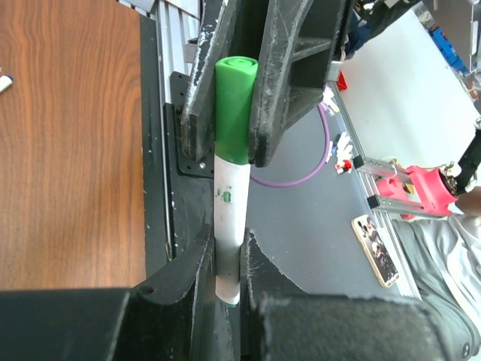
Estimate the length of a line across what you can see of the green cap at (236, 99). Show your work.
Real size ~ 3.2 cm
Edge pixels: (236, 56), (236, 163)
Size in pixels = 163 - 56 = 107 px
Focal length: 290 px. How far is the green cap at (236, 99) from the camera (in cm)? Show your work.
Depth = focal length * real size / size in pixels = 290 * 3.2 / 107 = 8.7 cm
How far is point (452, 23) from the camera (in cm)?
63.8
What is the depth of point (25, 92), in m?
0.342
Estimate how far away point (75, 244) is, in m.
0.303
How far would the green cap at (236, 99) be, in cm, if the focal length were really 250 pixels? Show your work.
Depth = focal length * real size / size in pixels = 250 * 3.2 / 107 = 7.5 cm
